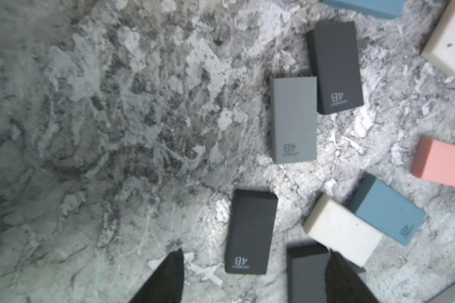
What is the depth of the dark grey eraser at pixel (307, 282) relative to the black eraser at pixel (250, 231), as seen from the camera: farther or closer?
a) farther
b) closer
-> b)
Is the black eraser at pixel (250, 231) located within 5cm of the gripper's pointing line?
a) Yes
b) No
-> a)
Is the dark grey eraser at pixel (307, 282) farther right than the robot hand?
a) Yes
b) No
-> a)
